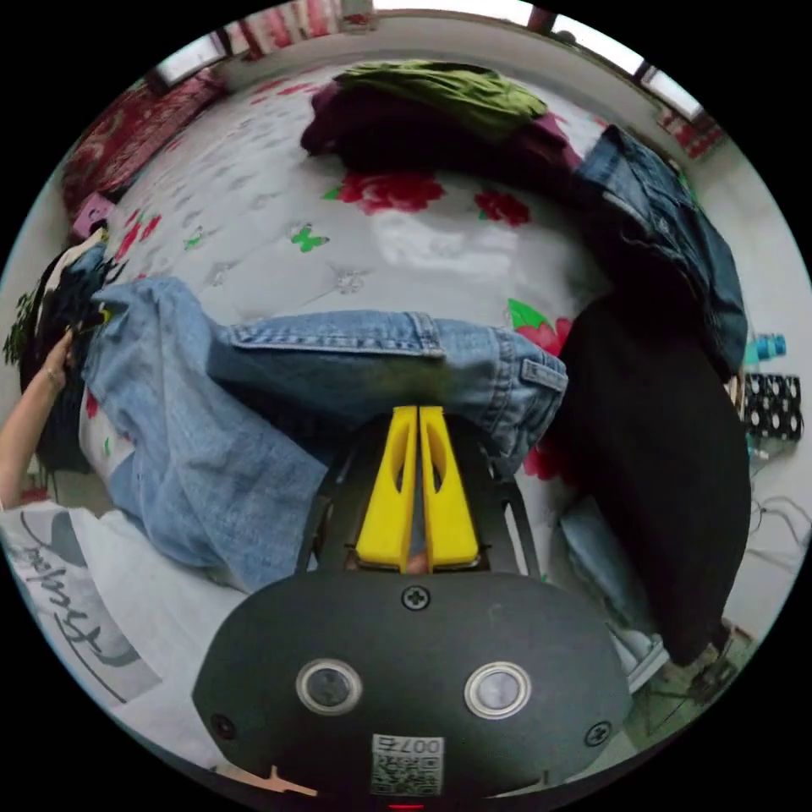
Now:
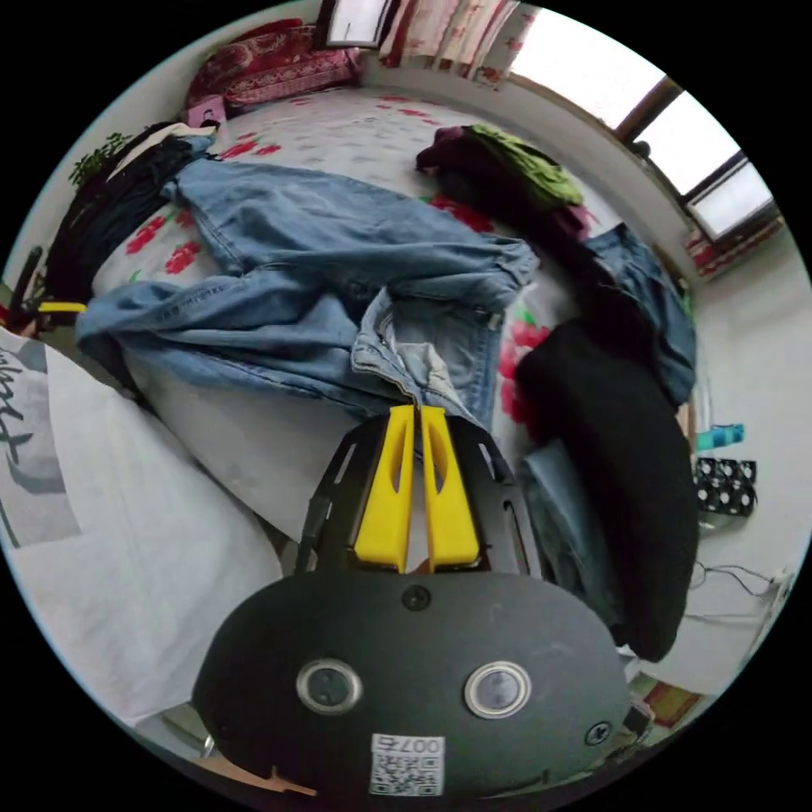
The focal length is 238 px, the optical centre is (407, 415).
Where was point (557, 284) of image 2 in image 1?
[555, 234]
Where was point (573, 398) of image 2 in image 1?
[615, 463]
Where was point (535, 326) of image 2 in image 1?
[548, 325]
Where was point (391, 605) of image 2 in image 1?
on the gripper
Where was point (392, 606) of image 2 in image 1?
on the gripper
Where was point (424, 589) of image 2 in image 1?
on the gripper
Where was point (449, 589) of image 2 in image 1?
on the gripper
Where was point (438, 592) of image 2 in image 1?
on the gripper
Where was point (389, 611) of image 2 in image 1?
on the gripper
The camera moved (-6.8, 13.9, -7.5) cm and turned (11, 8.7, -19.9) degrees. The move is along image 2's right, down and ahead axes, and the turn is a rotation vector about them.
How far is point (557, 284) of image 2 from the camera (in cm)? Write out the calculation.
In image 1: (555, 234)
Lens distortion: too large to triangulate
Estimated depth ≈ 36.4 cm
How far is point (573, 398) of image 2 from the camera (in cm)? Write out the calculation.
In image 1: (615, 463)
Lens distortion: too large to triangulate
Estimated depth ≈ 23.2 cm
